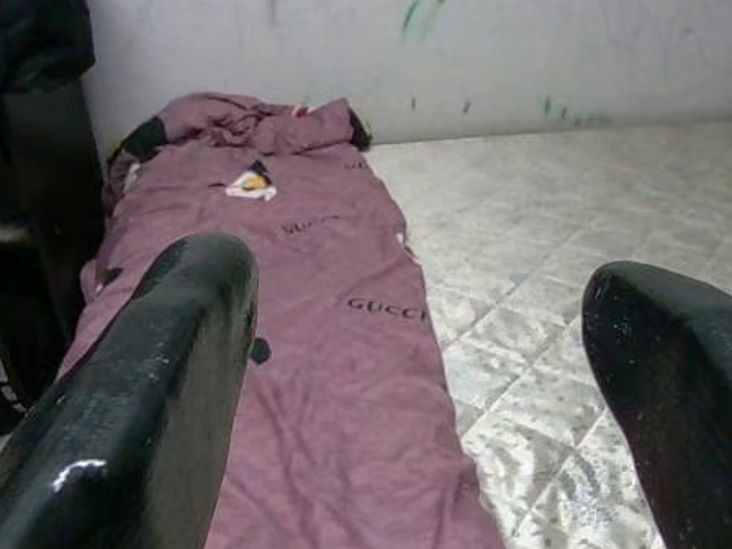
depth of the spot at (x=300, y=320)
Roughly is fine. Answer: about 82 cm
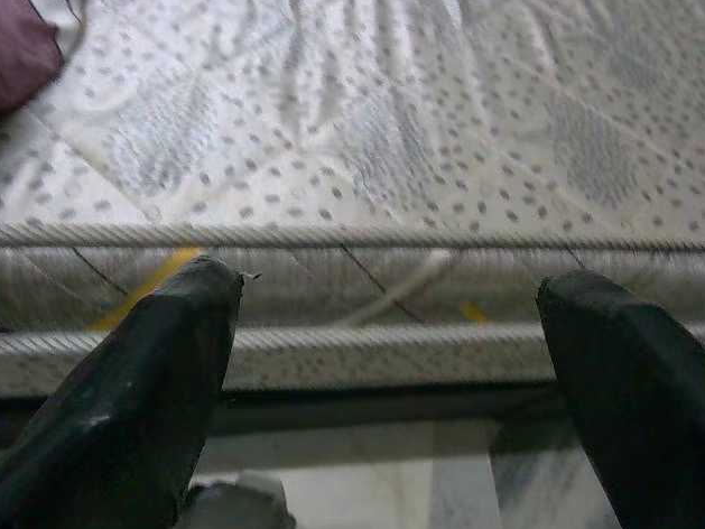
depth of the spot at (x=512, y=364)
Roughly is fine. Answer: about 40 cm
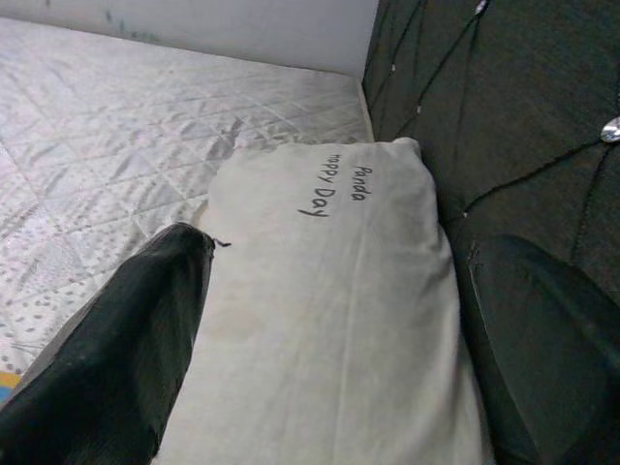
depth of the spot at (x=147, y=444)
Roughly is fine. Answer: about 7 cm
